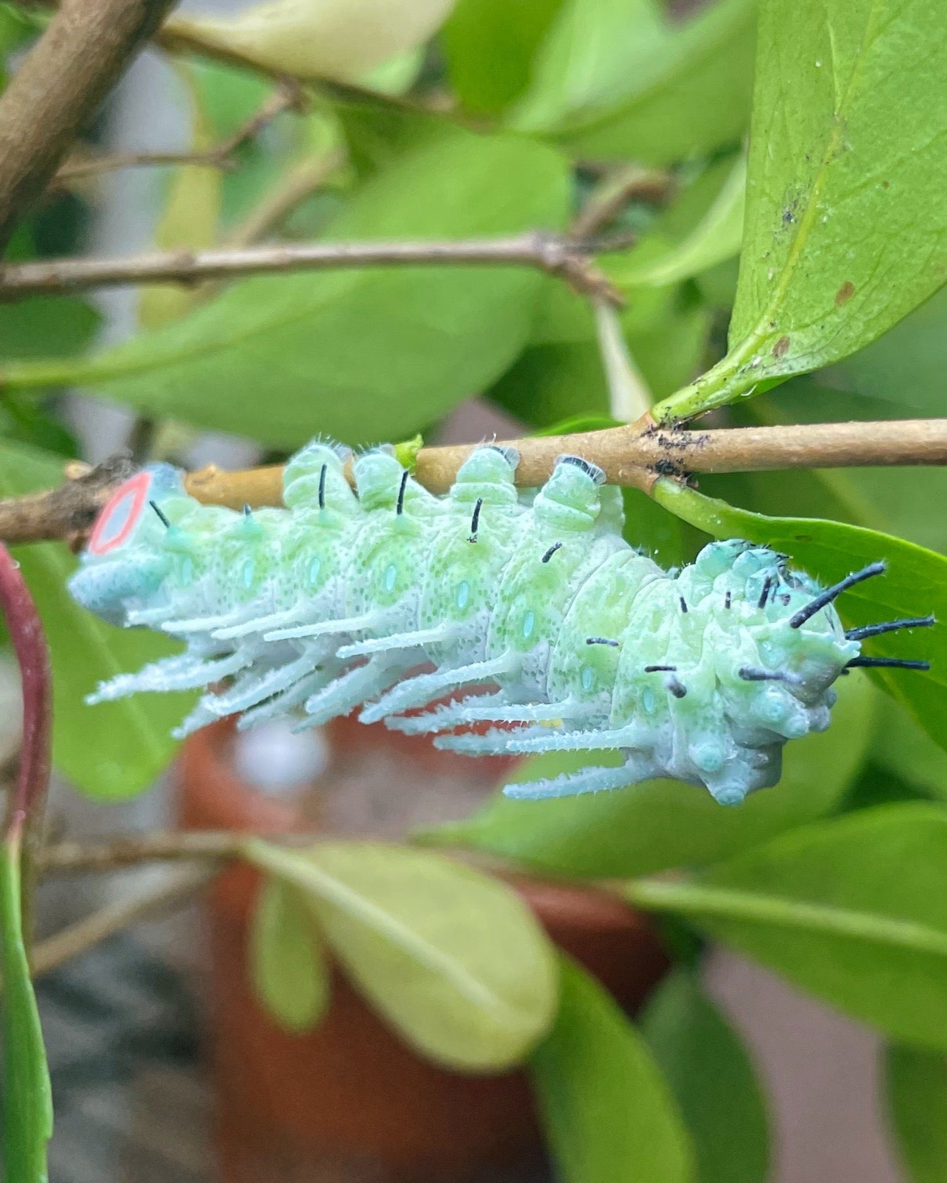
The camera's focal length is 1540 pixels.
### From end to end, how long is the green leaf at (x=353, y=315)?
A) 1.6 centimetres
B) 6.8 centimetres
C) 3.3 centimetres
B)

